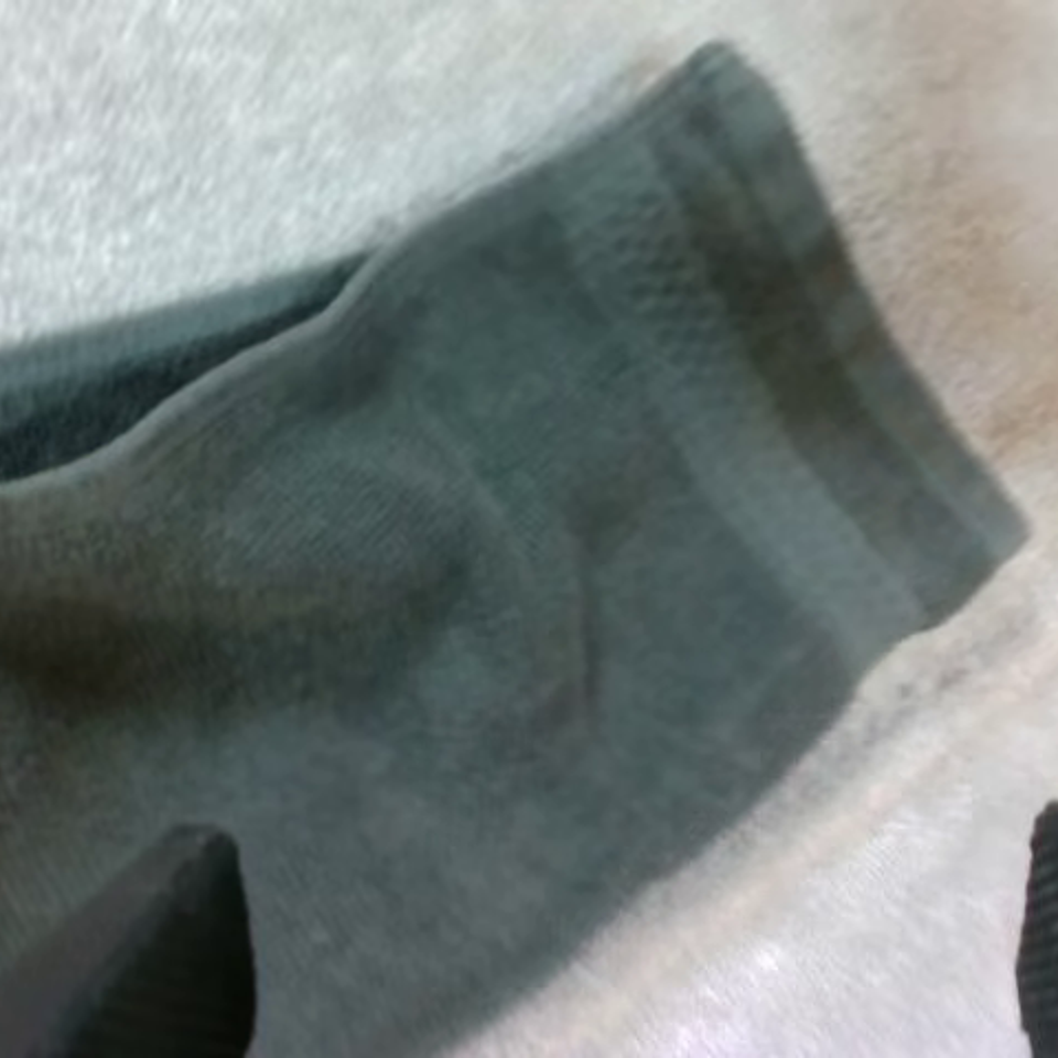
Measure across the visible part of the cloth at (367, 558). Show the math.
Real size ≈ 14.2 cm
Edges: (275, 331), (539, 978)
Apparent size = √((539 − 275)² + (978 − 331)²) = 699 px
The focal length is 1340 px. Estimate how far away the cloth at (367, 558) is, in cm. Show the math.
Distance = focal length × real size ÷ apparent size = 1340 × 14.2 ÷ 699 = 27.2 cm
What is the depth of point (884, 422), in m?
0.361
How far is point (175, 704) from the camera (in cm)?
24.1
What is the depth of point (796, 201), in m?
0.346
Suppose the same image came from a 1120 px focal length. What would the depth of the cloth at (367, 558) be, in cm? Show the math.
Distance = focal length × real size ÷ apparent size = 1120 × 14.2 ÷ 699 = 22.8 cm
